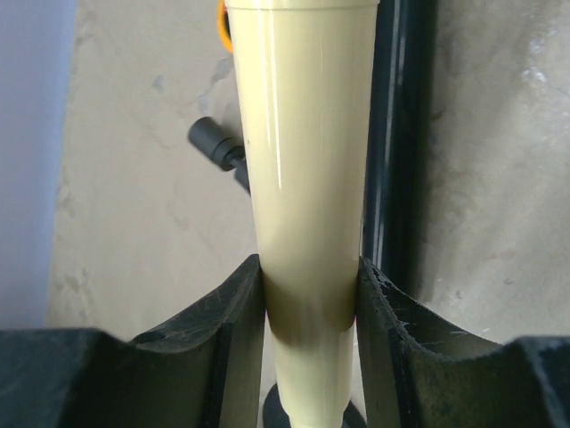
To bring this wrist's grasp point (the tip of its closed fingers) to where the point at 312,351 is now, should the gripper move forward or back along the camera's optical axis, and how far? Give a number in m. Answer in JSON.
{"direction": "back", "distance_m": 0.019}

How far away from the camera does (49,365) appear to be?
0.04m

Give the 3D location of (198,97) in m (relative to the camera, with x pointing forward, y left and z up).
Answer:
(0.350, 0.076, 0.103)

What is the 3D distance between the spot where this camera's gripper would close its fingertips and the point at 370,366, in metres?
0.04

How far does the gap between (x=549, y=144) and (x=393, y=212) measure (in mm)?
87

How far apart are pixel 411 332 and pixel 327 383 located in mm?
67

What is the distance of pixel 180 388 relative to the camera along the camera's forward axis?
65mm

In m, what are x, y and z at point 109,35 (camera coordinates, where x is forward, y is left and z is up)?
(0.425, 0.185, 0.189)

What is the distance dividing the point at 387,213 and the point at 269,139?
145 mm

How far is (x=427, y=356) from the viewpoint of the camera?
0.205 feet

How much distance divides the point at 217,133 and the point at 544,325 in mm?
254

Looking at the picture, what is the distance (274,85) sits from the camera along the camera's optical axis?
3.35 inches

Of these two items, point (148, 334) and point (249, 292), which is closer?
point (148, 334)

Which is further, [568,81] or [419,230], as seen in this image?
[419,230]

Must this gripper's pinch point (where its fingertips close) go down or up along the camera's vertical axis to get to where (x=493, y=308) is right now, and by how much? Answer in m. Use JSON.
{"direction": "down", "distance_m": 0.027}

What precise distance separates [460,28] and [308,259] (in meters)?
0.17

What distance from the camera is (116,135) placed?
1.478ft

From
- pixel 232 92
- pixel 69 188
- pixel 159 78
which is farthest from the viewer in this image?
pixel 69 188

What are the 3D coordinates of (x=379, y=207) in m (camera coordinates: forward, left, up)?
(0.223, -0.056, 0.004)

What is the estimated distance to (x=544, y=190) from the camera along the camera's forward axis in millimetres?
188

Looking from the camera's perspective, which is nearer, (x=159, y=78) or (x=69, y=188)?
(x=159, y=78)

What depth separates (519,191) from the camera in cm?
19.6

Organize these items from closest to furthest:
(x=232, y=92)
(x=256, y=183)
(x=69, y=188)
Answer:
1. (x=256, y=183)
2. (x=232, y=92)
3. (x=69, y=188)

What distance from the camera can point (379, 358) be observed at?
10.2cm

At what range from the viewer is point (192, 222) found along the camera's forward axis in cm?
38.6

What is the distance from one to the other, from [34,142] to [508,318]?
606 mm

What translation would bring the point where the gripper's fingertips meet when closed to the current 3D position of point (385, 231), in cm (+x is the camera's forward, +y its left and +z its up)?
(7.8, -4.9, 1.8)
